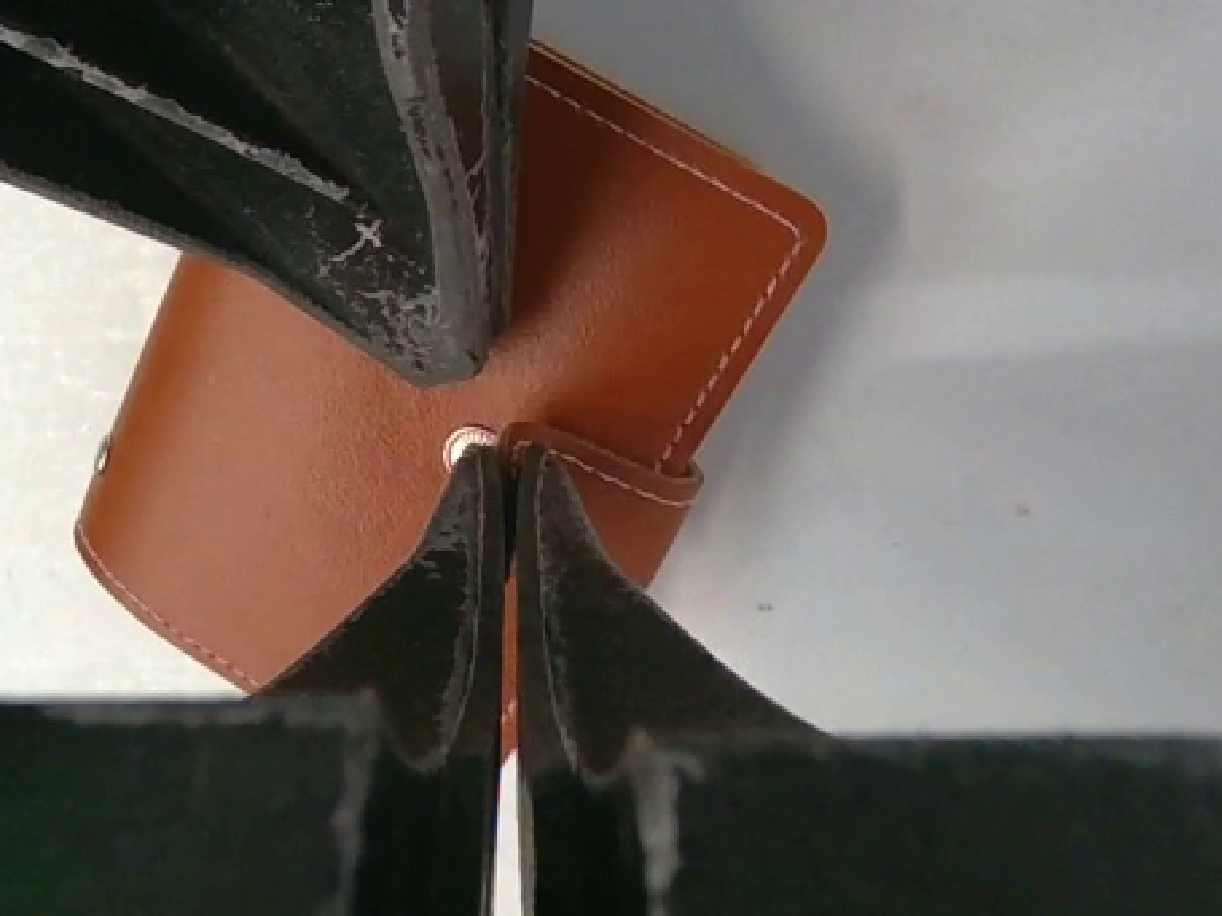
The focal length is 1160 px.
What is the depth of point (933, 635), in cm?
17.6
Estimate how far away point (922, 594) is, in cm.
17.5
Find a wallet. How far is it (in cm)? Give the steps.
Location: (280, 455)
Edges: (183, 261), (684, 514)
Size in the image = √((684 − 183)² + (514 − 261)²) = 561 px
Real size ≈ 7.8 cm
Depth = focal length × real size / size in the image = 1160 × 7.8 / 561 = 16.1 cm
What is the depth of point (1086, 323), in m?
0.159
